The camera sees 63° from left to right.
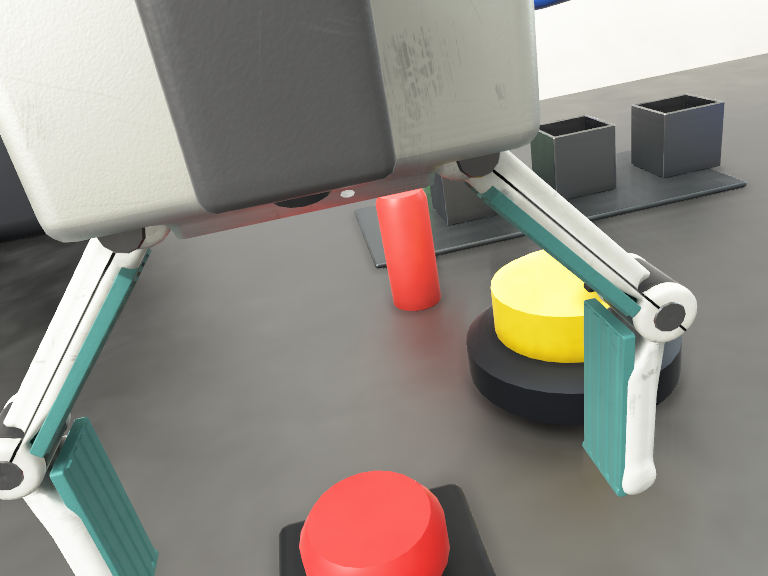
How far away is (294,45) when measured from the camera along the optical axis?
88 mm

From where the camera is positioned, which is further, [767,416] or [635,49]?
[635,49]

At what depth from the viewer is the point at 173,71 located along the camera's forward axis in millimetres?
87

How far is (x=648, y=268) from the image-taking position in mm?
174

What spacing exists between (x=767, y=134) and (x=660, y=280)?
589 millimetres

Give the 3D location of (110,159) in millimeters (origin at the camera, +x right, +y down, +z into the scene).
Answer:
(-48, -23, 110)

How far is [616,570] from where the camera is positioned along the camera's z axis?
226 millimetres

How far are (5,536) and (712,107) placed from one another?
1.937 ft

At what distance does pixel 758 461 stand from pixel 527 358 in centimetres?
10.4

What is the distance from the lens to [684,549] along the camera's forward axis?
0.750ft

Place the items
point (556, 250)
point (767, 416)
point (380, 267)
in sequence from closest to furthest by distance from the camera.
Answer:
point (556, 250) → point (767, 416) → point (380, 267)

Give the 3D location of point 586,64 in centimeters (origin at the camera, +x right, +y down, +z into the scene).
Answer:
(44.1, -48.7, 136.1)

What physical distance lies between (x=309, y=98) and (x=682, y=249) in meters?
0.41

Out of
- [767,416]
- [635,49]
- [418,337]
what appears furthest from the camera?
[635,49]

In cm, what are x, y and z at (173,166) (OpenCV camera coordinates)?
(-3.8, -2.2, 11.2)

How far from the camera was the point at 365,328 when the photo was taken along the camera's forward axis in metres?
0.42

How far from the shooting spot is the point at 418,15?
10.9 centimetres

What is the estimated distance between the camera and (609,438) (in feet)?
0.62

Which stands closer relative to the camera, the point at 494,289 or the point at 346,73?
the point at 346,73

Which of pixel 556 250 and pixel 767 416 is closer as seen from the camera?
pixel 556 250

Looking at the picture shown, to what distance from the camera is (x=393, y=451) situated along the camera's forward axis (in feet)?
0.99

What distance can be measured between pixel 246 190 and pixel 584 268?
94mm

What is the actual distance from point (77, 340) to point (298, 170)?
79 mm
